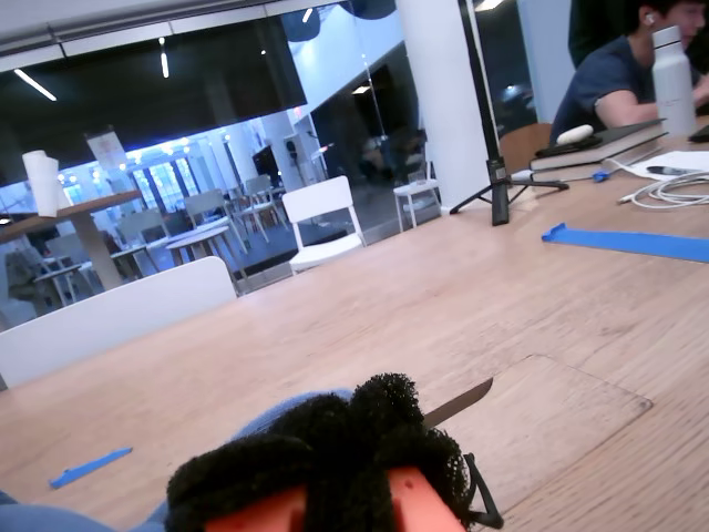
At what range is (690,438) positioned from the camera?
0.622ft

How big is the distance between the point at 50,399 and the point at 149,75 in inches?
102.02

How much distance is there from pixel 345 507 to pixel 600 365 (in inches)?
10.69

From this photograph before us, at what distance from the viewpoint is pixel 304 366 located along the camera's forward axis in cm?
39.2

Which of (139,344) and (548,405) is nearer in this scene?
(548,405)

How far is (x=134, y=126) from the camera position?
2558mm

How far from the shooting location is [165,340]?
1.972 ft

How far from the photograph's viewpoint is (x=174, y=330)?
63.5cm

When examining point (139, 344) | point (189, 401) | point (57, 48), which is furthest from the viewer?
point (57, 48)

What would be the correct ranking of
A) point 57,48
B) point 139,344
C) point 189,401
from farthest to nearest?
point 57,48, point 139,344, point 189,401

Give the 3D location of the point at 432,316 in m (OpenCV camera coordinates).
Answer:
(0.119, 0.055, 0.408)

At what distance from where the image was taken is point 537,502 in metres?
0.187

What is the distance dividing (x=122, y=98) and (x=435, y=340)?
283.6 cm

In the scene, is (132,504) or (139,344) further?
(139,344)

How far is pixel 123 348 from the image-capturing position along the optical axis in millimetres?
631

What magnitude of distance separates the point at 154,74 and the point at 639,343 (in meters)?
2.945

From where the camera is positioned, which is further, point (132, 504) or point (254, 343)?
point (254, 343)

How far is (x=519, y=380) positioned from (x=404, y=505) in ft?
0.800

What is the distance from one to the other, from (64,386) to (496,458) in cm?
57.9

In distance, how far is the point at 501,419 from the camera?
244 mm

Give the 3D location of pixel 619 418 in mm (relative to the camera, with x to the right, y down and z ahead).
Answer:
(172, 88, 217)

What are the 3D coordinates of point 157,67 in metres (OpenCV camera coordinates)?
(-1.101, -1.321, 2.518)

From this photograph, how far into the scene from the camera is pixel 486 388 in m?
0.276
